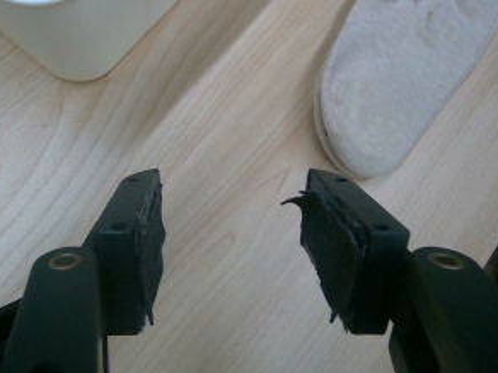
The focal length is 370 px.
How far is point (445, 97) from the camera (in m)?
0.23
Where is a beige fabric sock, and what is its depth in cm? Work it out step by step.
Location: (410, 46)
Opposite edges: (337, 42), (448, 98)
Span in the image = sqrt((448 - 337)^2 + (98 - 42)^2) = 124 px
Physical span: about 7.8 cm
Depth = focal length * physical span / span in the image = 370 * 7.8 / 124 = 23.3 cm
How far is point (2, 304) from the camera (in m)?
0.19
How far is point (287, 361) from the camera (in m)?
0.20
